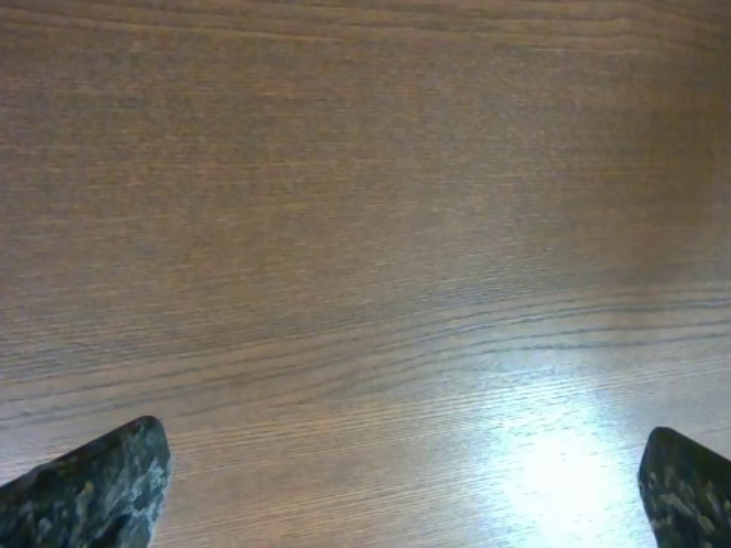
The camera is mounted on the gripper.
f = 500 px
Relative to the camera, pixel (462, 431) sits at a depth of 27.2 cm.
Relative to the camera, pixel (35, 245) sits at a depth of 21.8 cm.
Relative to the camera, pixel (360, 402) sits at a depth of 25.7 cm.
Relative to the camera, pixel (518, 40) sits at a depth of 23.6 cm.
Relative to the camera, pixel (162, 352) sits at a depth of 23.5 cm.
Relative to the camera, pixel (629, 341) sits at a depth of 28.2 cm.
